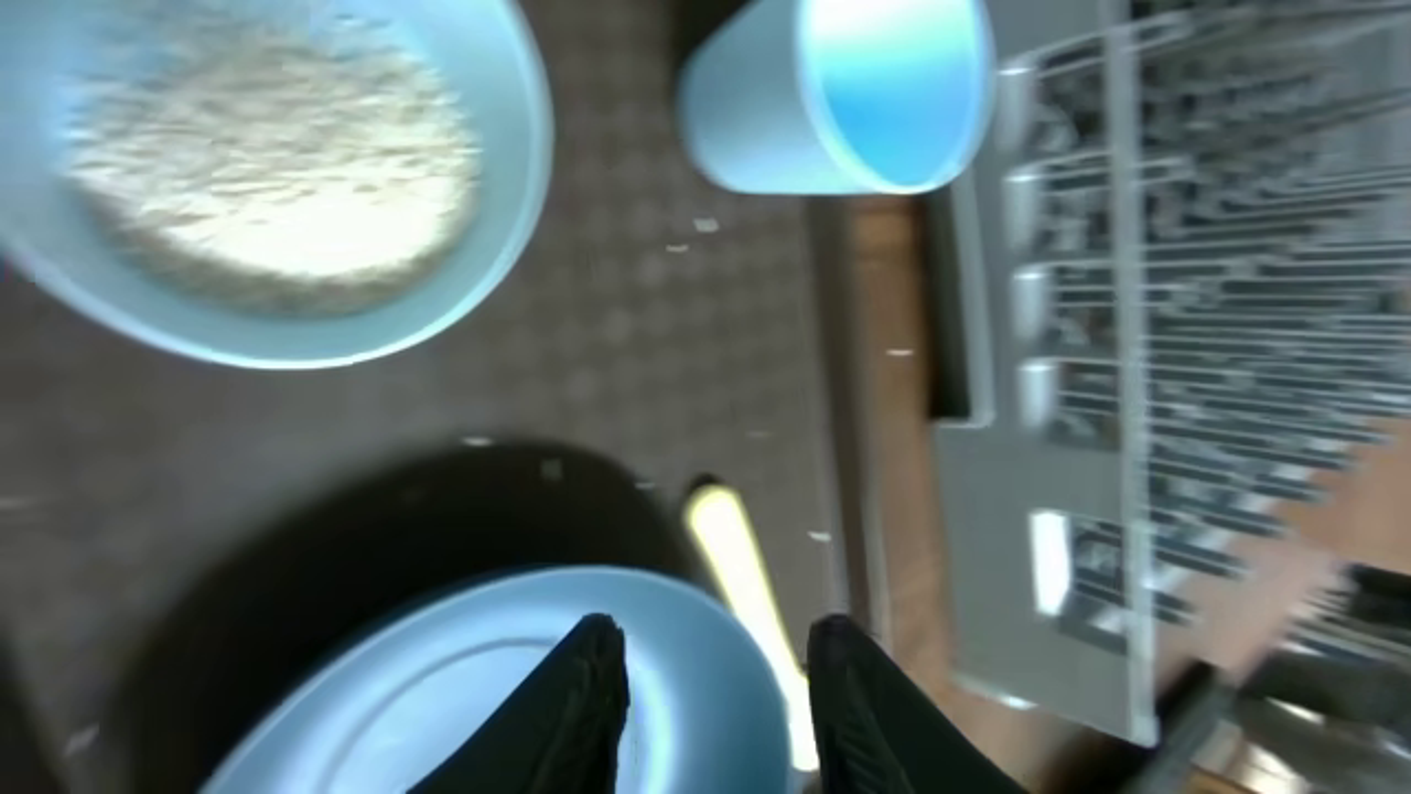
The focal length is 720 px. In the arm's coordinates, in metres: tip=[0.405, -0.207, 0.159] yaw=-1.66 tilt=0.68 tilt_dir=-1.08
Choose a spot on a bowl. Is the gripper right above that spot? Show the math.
Bowl: at (472, 36)
Going straight down, the gripper lands at: (426, 456)
Error right in the image ≈ 0.006 m
Error up in the image ≈ 0.120 m
Image right, in the arm's axes = (cos(yaw), sin(yaw)) = (cos(-1.66), sin(-1.66)) = (-0.089, -0.996)
Image up, in the arm's axes = (-sin(yaw), cos(yaw)) = (0.996, -0.089)
Move = error right × image right + error up × image up = 0.006 × (-0.089, -0.996) + 0.120 × (0.996, -0.089) = (0.119, -0.017) m
New position = tip + move = (0.405, -0.207) + (0.119, -0.017) = (0.524, -0.224) m
Length of the move = √(0.119² + (-0.017)²) = 0.120 m
Lined up (within 0.02 m)? 0.120 ≥ 0.02, so no
